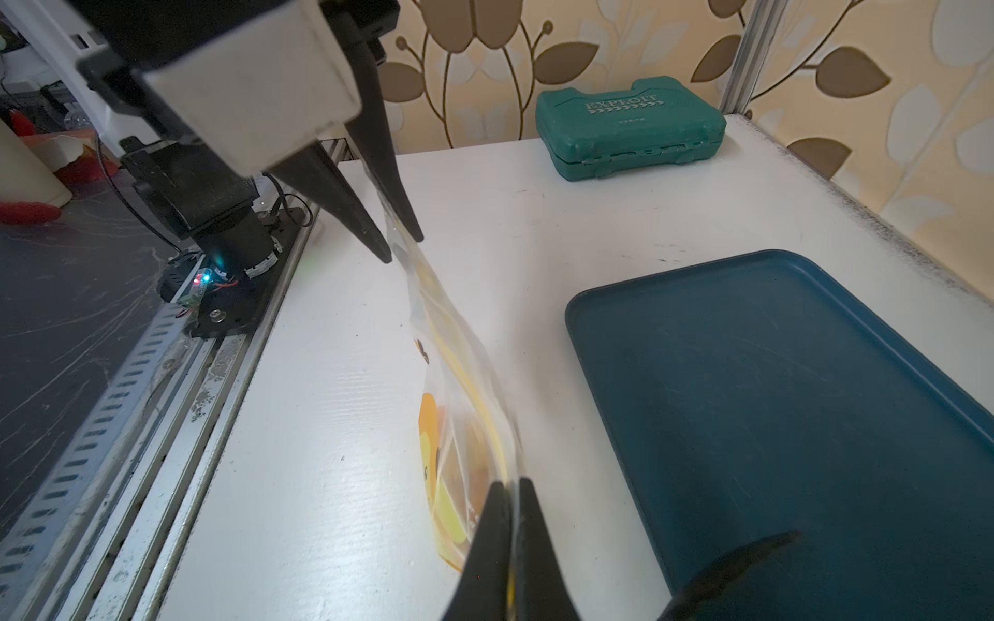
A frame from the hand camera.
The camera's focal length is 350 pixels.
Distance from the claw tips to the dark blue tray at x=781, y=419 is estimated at 27 cm.
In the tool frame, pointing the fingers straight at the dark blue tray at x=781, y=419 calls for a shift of 21 cm to the right and 10 cm down.
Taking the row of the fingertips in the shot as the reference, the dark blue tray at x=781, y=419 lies above it.
